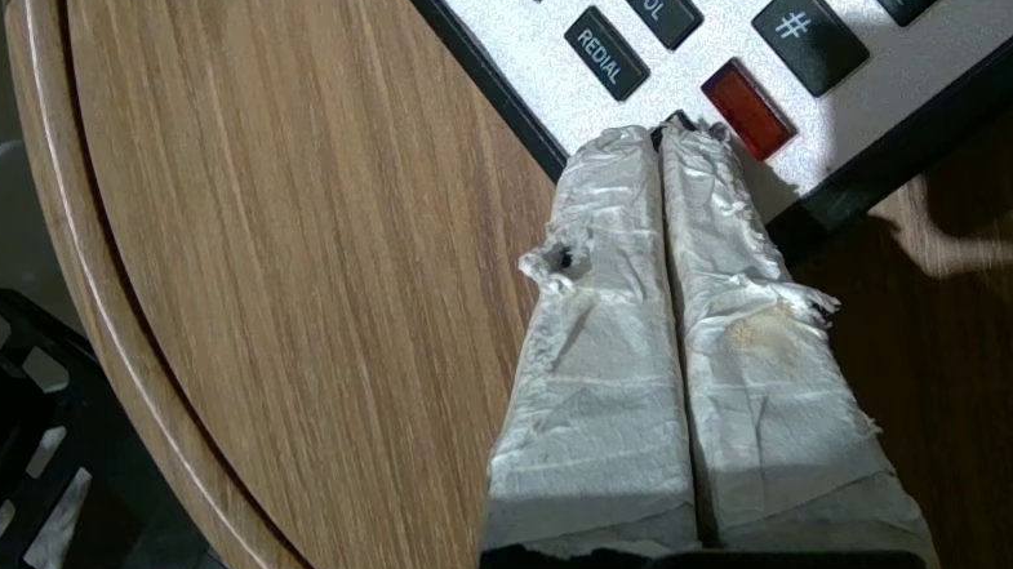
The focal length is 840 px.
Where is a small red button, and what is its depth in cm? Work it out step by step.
Position in the image: (747, 109)
Endpoints: (717, 72), (778, 150)
Span in pixels = sqrt((778 - 717)^2 + (150 - 72)^2) = 99 px
Actual span: about 1.4 cm
Depth = focal length * actual span / span in pixels = 840 * 1.4 / 99 = 11.9 cm
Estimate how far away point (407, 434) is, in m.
0.205
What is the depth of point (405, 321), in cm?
19.8
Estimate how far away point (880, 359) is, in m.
0.154
